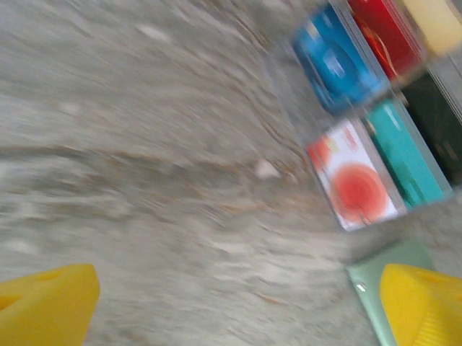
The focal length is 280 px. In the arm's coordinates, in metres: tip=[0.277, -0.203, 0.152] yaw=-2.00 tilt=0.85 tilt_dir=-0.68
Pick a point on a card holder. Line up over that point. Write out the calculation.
Card holder: at (409, 252)
Where the gripper would land: (190, 281)
Error right in the picture ≈ 0.210 m
Error up in the picture ≈ 0.026 m
Picture right, in the arm's axes = (cos(yaw), sin(yaw)) = (cos(-2.00), sin(-2.00)) = (-0.416, -0.909)
Picture up, in the arm's axes = (-sin(yaw), cos(yaw)) = (0.909, -0.416)
Move = error right × picture right + error up × picture up = 0.210 × (-0.416, -0.909) + 0.026 × (0.909, -0.416) = (-0.064, -0.202) m
Goal = tip + move = (0.277, -0.203) + (-0.064, -0.202) = (0.213, -0.405) m
Distance to move = √((-0.064)² + (-0.202)²) = 0.212 m
Lined up before the move (within 0.02 m)? 0.212 ≥ 0.02, so no
